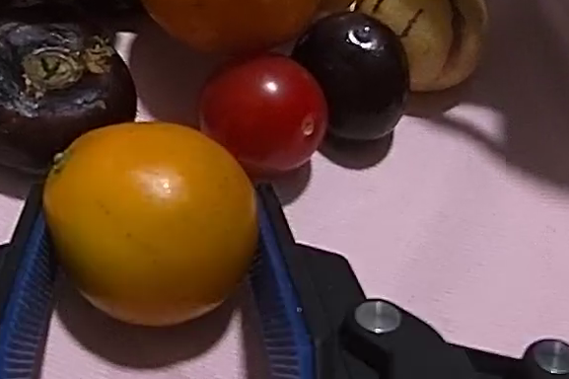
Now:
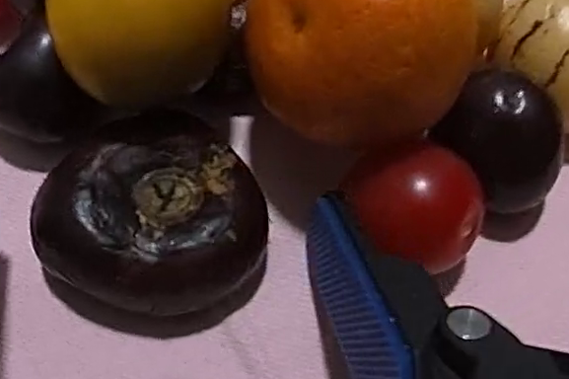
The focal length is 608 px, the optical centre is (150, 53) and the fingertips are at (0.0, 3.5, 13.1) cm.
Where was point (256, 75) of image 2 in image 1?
out of view
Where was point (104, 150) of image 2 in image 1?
[4, 25]
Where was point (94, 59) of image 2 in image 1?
out of view
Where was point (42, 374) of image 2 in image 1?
out of view
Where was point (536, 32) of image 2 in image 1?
out of view
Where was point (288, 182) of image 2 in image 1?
[159, 87]
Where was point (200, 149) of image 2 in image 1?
[85, 37]
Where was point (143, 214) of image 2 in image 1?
[29, 78]
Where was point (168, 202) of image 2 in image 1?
[51, 74]
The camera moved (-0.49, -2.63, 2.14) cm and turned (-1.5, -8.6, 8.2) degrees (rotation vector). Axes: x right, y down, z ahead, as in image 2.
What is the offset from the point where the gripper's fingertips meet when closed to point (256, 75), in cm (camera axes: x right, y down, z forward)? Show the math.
Same point in image 1: out of view, so can't triangulate
Depth ≈ 11.4 cm
Right of the camera = (x - centre x) · depth / focal length = (256 - 150) · 11.4 / 608 = 2.0 cm
Down from the camera = (y - centre y) · depth / focal length = (75 - 53) · 11.4 / 608 = 0.4 cm
Offset = (right, down, depth) - fingertips = (2.0, 0.4, 11.4) - (0.0, 3.5, 13.1) = (2.0, -3.1, -1.7) cm
Between the fingers? no
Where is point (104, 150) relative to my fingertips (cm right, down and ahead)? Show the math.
Same point in image 1: (4, 25)
Lens distortion: small
Corrected for the turn = (4, 25) rotated by (1.5, 8.6, -8.2) degrees = (94, 24)
Disparity in y = 24 - 150 = -126 px
Pixels from centre = 24 - 53 = -29 px
Depth = (focal length · move down - pixels from centre · move ahead) / disparity = (608 · (-2.63) - (-29) · 2.14) / (-126) = (-1599.04 - (-62.06)) / (-126) = -1536.98 / (-126) = 12.2 cm
Right of the camera = (x - centre x) · depth / focal length = (104 - 150) · 12.2 / 608 = -0.9 cm
Down from the camera = (y - centre y) · depth / focal length = (150 - 53) · 12.2 / 608 = 1.9 cm
Offset = (right, down, depth) - fingertips = (-0.9, 1.9, 12.2) - (0.0, 3.5, 13.1) = (-0.9, -1.6, -0.9) cm
Between the fingers? maybe
